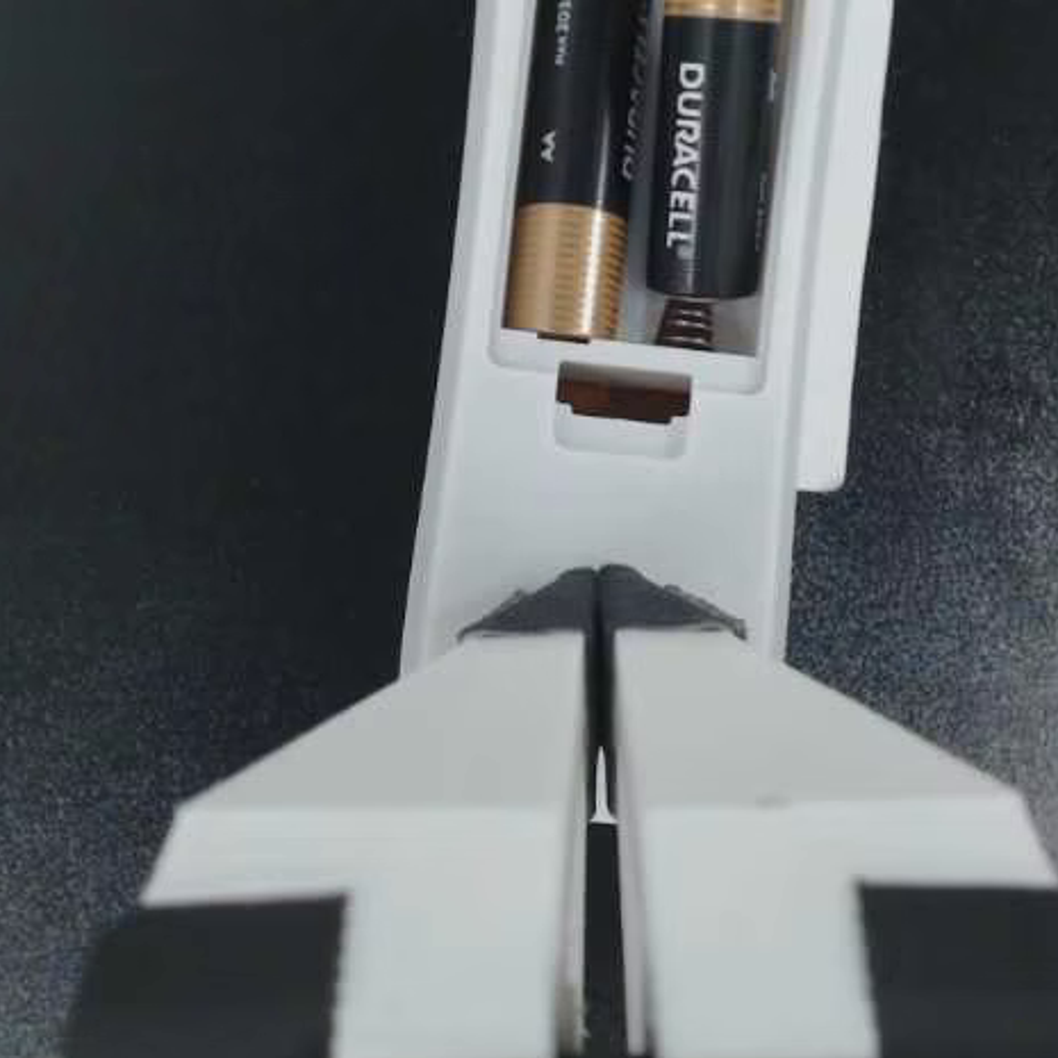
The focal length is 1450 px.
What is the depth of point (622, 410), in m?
0.18
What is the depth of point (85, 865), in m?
0.20
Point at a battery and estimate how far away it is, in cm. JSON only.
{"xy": [590, 44], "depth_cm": 17.6}
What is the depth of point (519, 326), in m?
0.17
